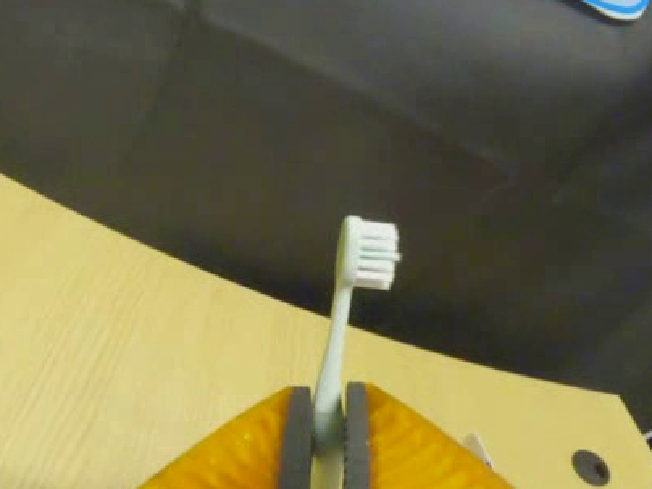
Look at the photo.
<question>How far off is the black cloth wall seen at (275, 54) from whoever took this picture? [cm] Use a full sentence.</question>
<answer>The camera is separated from the black cloth wall seen at (275, 54) by 46.1 cm.</answer>
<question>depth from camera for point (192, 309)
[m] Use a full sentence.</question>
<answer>The camera sees point (192, 309) at a depth of 0.381 m.</answer>
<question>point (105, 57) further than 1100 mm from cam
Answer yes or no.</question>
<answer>no</answer>
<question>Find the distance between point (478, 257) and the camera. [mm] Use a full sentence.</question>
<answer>Point (478, 257) appears at a camera distance of 570 mm.</answer>
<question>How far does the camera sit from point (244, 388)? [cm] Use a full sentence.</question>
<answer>The distance between the lens and point (244, 388) is 34.3 cm.</answer>
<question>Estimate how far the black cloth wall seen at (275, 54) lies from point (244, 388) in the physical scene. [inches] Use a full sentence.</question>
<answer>Taking depth into account, point (244, 388) and the black cloth wall seen at (275, 54) are 13.5 in apart.</answer>
